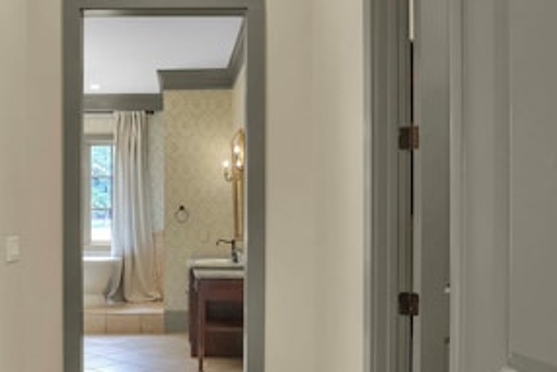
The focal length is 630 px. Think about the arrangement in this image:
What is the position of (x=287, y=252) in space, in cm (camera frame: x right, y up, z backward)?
(3, -35, -330)

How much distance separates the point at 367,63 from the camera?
252cm

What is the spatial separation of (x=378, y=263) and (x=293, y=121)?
116 cm

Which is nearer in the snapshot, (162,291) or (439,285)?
(439,285)

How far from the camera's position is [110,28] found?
5.62 m

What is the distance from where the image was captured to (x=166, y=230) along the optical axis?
7041 millimetres

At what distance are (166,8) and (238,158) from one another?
3592mm

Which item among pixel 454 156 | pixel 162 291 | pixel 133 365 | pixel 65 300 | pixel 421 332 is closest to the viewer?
pixel 454 156

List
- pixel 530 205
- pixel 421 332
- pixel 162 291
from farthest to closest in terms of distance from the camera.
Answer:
pixel 162 291, pixel 421 332, pixel 530 205

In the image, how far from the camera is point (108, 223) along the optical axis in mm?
8490

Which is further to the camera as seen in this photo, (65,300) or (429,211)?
(65,300)

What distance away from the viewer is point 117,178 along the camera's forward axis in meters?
8.13

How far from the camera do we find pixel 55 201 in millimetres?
3131

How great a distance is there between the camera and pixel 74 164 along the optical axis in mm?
3158

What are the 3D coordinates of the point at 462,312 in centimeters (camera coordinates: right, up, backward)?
(34, -24, -124)

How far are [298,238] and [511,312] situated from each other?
2253 mm

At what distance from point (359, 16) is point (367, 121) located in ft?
1.51

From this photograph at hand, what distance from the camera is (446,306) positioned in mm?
2391

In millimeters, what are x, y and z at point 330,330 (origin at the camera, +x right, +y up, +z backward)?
(235, -692, -3025)

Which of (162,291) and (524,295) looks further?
(162,291)

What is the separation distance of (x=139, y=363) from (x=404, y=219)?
12.4ft

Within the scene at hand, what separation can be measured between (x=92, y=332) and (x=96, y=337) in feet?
0.79

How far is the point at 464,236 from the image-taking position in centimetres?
124
